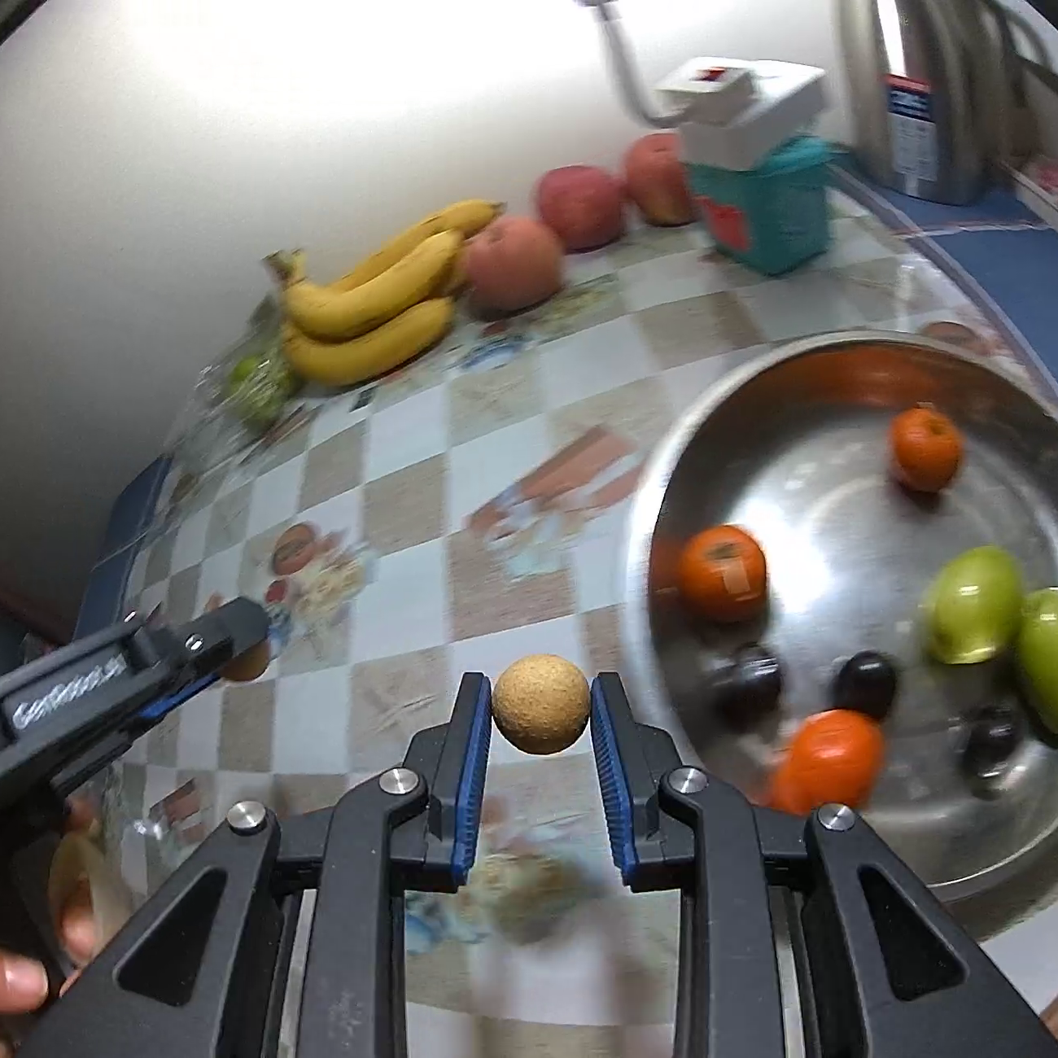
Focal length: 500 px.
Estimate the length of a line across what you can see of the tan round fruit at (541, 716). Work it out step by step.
Real size: about 2.7 cm
Edge pixels: (541, 653), (541, 755)
Size in the image = 755 - 653 = 102 px
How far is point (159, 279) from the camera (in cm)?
37.7
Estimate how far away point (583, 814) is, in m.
0.182
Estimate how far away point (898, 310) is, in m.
0.211
